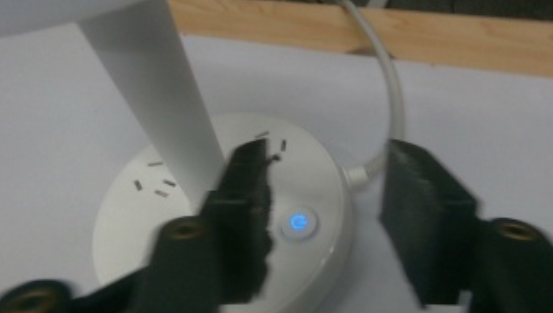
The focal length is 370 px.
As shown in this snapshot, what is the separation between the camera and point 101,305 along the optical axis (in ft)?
0.208

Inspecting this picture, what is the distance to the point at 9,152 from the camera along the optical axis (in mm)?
255

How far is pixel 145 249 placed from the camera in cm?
16.0

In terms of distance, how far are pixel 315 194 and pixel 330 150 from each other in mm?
59

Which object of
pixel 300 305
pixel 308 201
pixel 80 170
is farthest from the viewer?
pixel 80 170

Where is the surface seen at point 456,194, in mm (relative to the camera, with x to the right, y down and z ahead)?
(36, 8, 72)

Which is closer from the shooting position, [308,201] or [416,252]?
[416,252]

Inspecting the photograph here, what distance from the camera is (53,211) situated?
0.217 m

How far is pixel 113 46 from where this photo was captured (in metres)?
0.097

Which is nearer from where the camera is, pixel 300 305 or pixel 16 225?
pixel 300 305

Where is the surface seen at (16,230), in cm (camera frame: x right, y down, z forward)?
(-14.6, 4.2, 21.3)

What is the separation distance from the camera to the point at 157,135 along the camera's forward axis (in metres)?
0.124

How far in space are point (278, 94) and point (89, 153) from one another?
0.130 metres

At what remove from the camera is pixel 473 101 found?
0.226 meters

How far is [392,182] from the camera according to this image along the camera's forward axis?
94mm

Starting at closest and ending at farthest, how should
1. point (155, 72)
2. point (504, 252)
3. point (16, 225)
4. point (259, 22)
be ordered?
point (504, 252) < point (155, 72) < point (16, 225) < point (259, 22)

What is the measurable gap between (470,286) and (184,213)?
0.407ft

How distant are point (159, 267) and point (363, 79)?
22.1cm

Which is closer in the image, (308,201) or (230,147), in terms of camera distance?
(308,201)

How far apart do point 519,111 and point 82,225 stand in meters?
0.263

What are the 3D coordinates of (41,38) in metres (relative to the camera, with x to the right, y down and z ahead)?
(-0.218, -0.110, 0.348)

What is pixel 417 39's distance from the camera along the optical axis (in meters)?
0.307

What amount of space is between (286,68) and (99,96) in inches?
5.57
